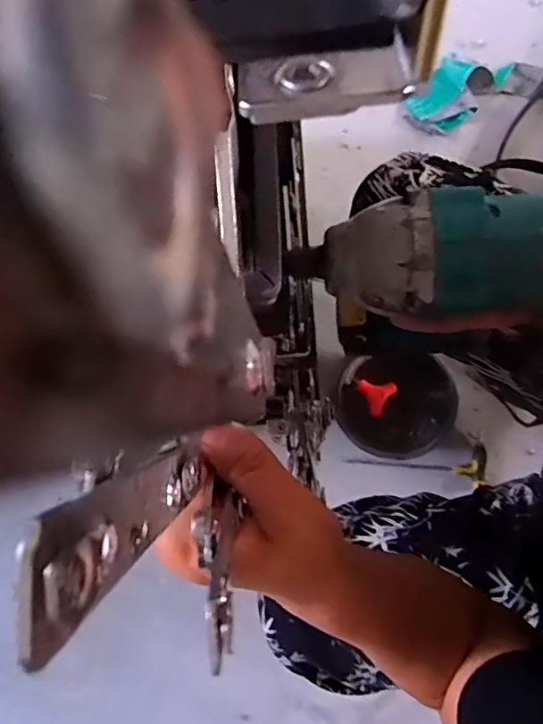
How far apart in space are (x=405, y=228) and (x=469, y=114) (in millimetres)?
867

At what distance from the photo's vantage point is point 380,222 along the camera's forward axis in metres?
0.257

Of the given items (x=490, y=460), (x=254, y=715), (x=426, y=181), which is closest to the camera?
(x=426, y=181)

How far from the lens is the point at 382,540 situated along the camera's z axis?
1.894 ft

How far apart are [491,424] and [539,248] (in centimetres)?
68.2

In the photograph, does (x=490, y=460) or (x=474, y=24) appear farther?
(x=474, y=24)

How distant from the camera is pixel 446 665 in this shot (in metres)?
0.349

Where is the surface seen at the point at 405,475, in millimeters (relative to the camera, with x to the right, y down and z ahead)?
(205, 174, 852)

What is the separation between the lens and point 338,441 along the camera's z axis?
2.859 ft

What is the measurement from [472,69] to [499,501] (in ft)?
2.472

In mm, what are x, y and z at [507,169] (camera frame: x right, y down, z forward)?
(390, -318, 921)

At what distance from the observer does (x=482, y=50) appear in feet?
3.348

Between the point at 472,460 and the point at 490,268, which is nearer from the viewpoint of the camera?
the point at 490,268

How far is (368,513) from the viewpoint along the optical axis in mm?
613

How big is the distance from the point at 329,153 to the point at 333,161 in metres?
0.016

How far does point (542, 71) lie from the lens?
1.001m

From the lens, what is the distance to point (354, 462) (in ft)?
2.828

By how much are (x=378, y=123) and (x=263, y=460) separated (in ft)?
2.928

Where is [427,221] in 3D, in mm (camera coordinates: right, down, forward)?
(70, -63, 252)

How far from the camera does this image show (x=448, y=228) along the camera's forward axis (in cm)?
25.0

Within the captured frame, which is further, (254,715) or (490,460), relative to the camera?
(490,460)

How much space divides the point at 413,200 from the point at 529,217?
0.053 m

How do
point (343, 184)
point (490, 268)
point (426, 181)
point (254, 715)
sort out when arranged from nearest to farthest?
point (490, 268), point (426, 181), point (254, 715), point (343, 184)
